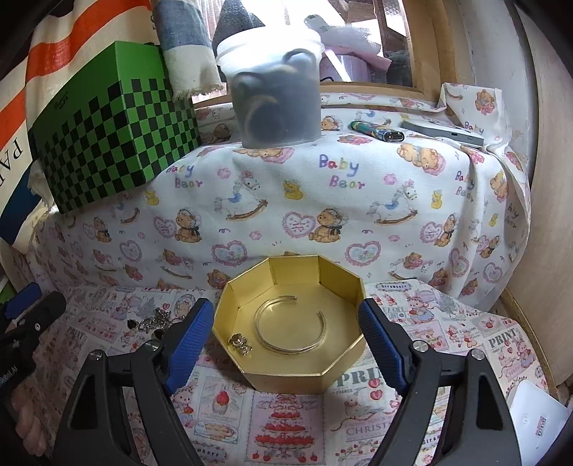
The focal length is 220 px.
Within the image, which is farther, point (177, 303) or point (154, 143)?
point (177, 303)

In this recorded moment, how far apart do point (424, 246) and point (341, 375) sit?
0.488 ft

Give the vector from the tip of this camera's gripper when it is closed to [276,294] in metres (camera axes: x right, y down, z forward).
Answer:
(-0.012, 0.019, 0.095)

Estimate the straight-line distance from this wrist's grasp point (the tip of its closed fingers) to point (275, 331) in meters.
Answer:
0.074

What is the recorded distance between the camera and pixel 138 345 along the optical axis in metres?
0.177

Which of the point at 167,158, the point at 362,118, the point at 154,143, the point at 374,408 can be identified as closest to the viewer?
the point at 374,408

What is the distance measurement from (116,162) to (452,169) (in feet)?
0.960

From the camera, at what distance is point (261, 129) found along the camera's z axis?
164 mm

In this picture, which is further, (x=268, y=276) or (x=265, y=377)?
(x=268, y=276)

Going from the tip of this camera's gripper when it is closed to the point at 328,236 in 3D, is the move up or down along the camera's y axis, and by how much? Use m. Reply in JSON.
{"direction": "up", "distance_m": 0.041}

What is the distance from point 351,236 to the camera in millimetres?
199

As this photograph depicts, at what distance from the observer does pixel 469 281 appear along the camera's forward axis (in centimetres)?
22.8

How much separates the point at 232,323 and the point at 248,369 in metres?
0.049

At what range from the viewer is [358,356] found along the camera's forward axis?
0.148 metres

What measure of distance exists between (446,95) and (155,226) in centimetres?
40.5

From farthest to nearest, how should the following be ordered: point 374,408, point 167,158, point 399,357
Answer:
point 167,158, point 374,408, point 399,357

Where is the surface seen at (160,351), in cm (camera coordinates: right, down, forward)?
(-4.7, 4.1, 6.5)

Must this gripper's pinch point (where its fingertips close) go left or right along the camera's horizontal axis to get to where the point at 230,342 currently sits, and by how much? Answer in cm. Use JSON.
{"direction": "left", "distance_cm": 4.9}

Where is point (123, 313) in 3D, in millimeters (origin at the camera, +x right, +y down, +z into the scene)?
(-209, 92, 213)

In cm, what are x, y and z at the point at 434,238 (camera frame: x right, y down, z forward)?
(14.9, -0.3, 18.7)

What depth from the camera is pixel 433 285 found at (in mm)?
231

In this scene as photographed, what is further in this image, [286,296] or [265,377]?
[286,296]

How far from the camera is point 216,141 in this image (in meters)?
0.252

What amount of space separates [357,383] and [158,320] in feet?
0.697

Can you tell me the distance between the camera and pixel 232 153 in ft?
0.534

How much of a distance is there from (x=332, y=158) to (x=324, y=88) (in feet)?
0.582

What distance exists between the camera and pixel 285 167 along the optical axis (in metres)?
0.159
